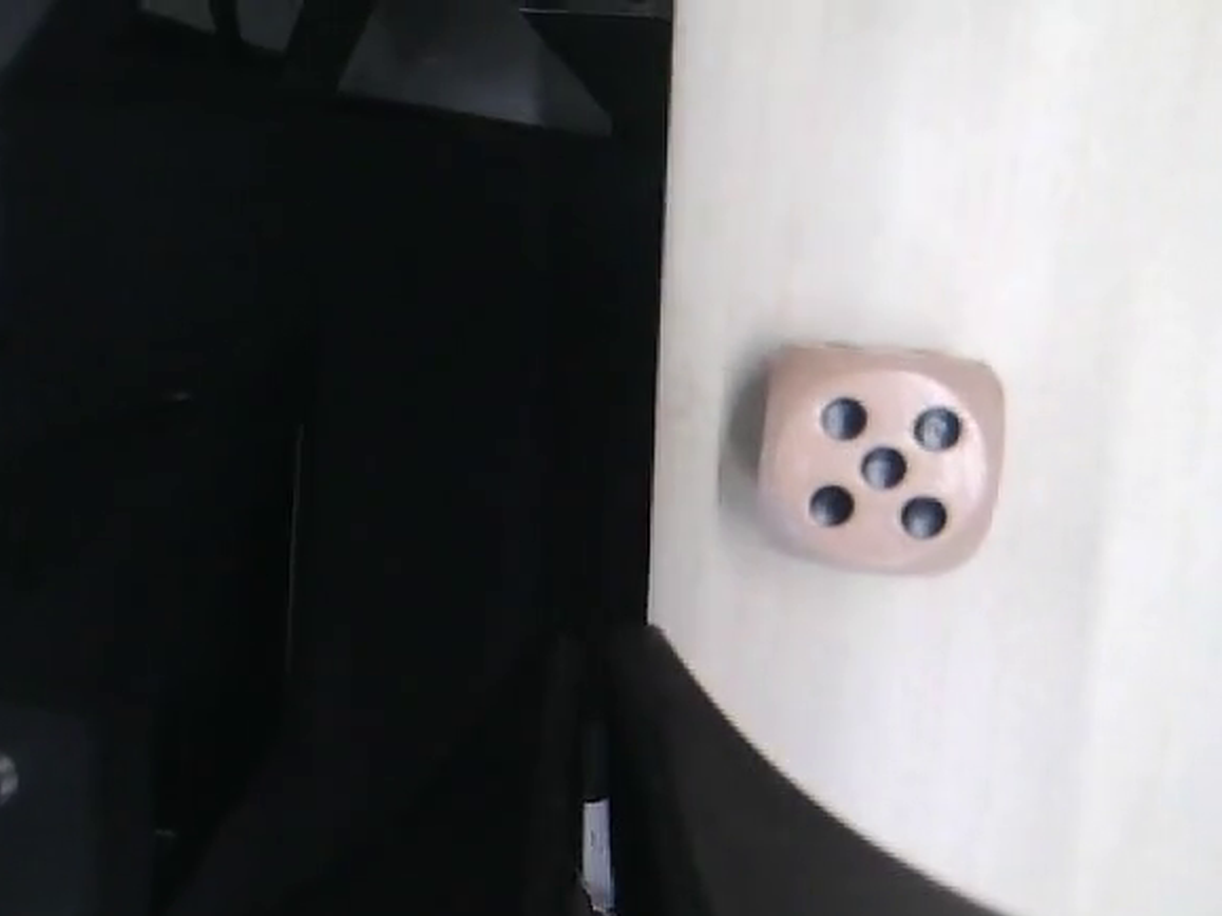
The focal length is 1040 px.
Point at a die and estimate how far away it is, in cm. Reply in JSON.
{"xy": [883, 437], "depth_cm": 13.4}
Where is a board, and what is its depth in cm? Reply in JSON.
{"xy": [986, 180], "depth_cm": 15.4}
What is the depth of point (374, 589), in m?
0.339
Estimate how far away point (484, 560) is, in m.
0.334
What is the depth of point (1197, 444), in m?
0.154
